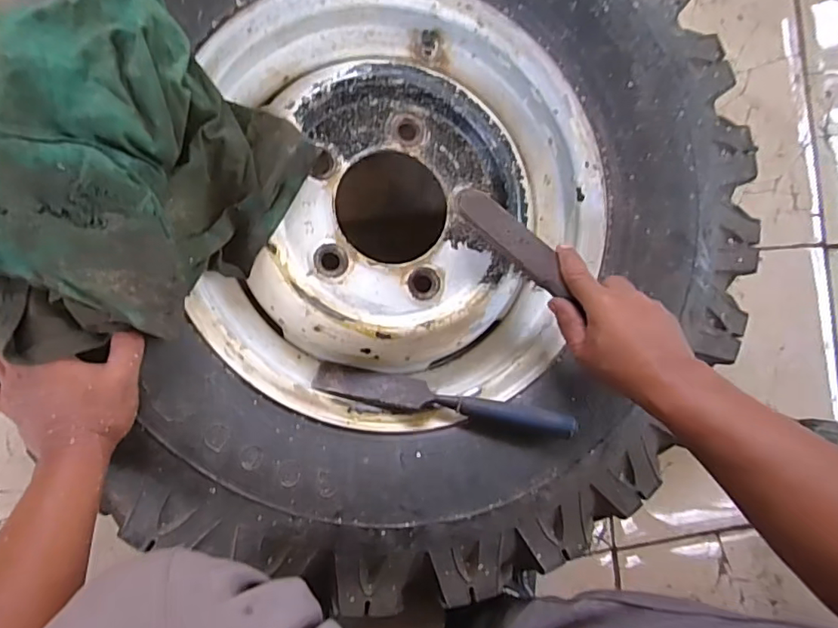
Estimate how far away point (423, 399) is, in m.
0.50
